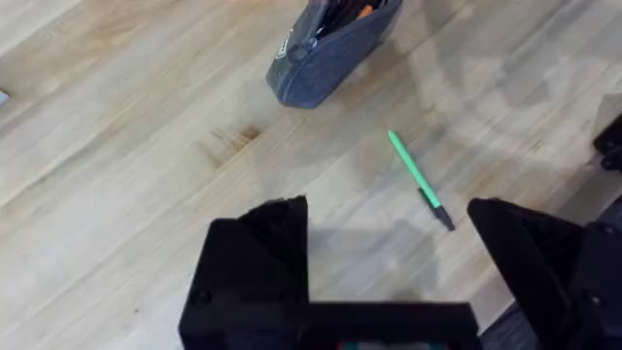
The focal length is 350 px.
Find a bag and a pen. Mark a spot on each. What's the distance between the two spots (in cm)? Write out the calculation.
Bag: pixel (335, 34), depth ≈ 38.7 cm
Pen: pixel (426, 191), depth ≈ 43.9 cm
Gap across the image ≈ 20.8 cm
Depth gap = 43.9 - 38.7 = 5.2 cm
Distance = √(gap across the image² + depth gap²) = √(20.8² + 5.2²) = 21.4 cm
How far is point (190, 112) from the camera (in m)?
0.466
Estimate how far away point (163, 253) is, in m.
0.430
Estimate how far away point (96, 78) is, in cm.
47.5
